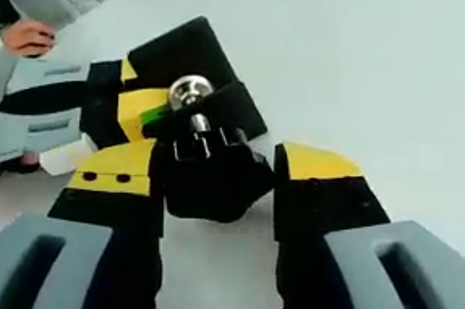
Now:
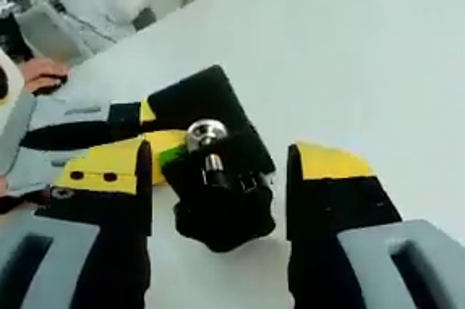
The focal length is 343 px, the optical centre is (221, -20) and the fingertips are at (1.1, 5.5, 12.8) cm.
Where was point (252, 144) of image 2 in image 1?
[239, 100]
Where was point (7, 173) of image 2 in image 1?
out of view
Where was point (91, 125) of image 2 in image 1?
[70, 85]
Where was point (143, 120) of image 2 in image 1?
[124, 79]
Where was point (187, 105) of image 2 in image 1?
[169, 61]
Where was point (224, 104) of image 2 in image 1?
[208, 58]
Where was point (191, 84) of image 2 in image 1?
[174, 39]
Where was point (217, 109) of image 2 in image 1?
[201, 63]
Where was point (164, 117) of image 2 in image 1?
[146, 74]
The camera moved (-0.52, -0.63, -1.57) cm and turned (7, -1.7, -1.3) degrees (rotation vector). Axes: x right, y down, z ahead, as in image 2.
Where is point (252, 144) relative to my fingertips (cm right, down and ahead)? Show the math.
Same point in image 1: (239, 100)
Lens distortion: too large to triangulate
Estimated depth ≈ 11.6 cm
Right of the camera ≈ 1.1 cm
Down from the camera ≈ 6.1 cm
From the fingertips = (right, down, depth) − fingertips = (1.1, 6.1, 11.6) − (1.1, 5.5, 12.8) = (0.0, 0.6, -1.2) cm
Between the fingers? yes
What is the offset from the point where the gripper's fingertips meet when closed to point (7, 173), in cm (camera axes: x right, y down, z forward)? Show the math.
Same point in image 1: out of view, so can't triangulate
Estimated depth ≈ 14.4 cm
Right of the camera ≈ -12.3 cm
Down from the camera ≈ 11.1 cm
From the fingertips = (right, down, depth) − fingertips = (-12.3, 11.1, 14.4) − (1.1, 5.5, 12.8) = (-13.4, 5.6, 1.6) cm
Between the fingers? no
